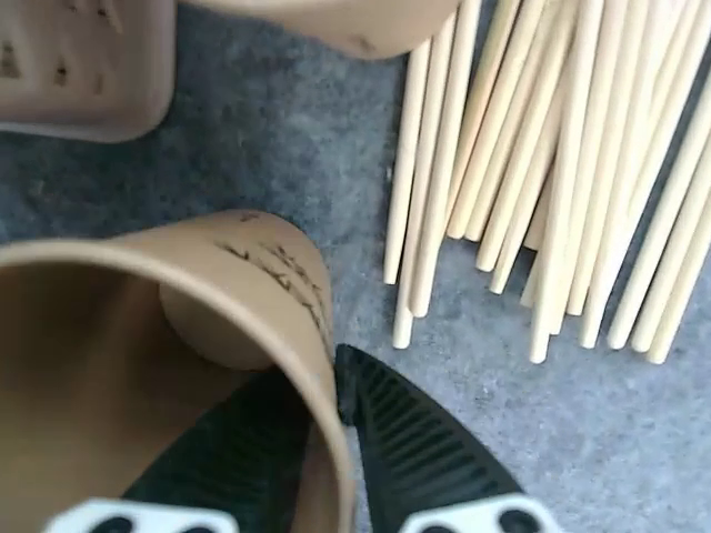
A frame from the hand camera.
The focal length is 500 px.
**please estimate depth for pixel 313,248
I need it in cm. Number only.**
14.5

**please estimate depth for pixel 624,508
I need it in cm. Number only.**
17.9

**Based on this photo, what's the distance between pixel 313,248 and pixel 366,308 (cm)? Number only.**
2.7

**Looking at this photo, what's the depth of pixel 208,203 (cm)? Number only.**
14.8

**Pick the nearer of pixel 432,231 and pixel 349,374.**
pixel 349,374

